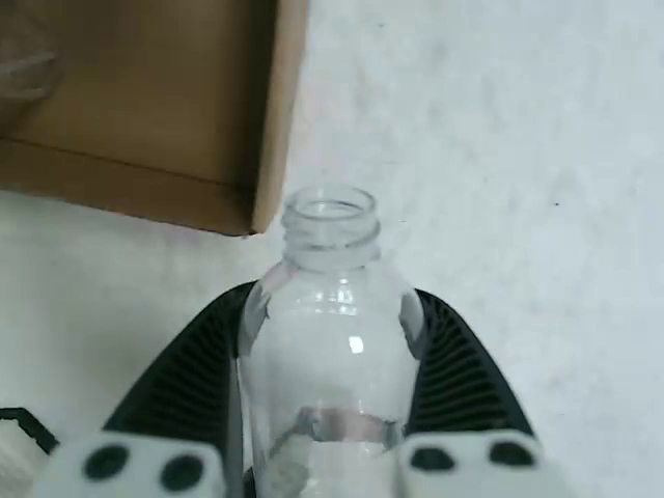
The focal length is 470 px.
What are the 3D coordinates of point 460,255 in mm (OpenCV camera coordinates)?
(57, 3, 226)

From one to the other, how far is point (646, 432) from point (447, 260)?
6.08 inches

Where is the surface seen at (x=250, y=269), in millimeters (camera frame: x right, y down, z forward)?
(-45, 10, 233)

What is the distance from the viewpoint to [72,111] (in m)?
0.207

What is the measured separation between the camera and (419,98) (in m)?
0.201

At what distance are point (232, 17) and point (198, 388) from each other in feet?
0.506

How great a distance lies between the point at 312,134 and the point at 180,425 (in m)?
0.148

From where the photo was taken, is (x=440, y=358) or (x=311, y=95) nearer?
(x=440, y=358)

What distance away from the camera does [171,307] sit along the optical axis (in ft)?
0.794

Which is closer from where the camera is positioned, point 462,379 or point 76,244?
point 462,379

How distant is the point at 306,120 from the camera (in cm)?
20.6

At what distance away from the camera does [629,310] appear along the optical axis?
9.16 inches

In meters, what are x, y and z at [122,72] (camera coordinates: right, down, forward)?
(-0.093, -0.075, 0.200)

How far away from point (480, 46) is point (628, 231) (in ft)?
0.362

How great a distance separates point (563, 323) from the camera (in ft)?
0.775

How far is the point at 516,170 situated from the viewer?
0.210 meters

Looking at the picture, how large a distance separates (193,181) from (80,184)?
45mm

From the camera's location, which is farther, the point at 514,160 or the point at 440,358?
the point at 514,160

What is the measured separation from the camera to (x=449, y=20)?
7.45 inches

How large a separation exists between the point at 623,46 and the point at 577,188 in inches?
2.36

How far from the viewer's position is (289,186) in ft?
0.712
